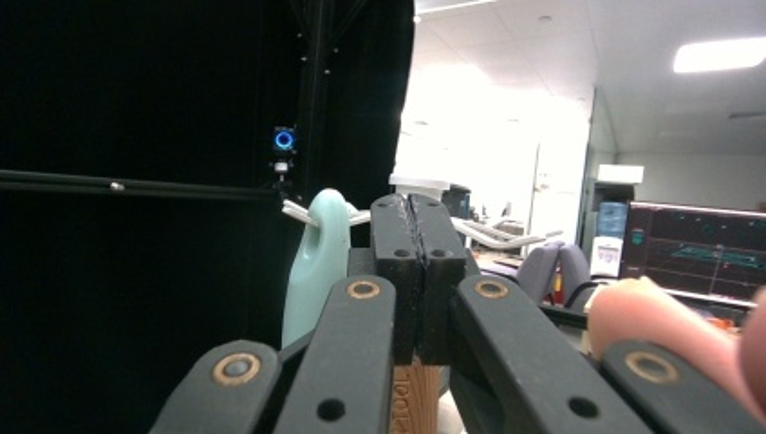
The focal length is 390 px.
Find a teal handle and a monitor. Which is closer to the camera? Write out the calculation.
Teal handle: pixel (320, 266), depth: about 11.9 cm
Monitor: pixel (692, 246), depth: about 144.1 cm
Depths: 11.9 < 144.1
Answer: teal handle
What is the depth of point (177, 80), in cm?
108.5
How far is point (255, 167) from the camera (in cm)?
132.9
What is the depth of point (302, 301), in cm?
12.0
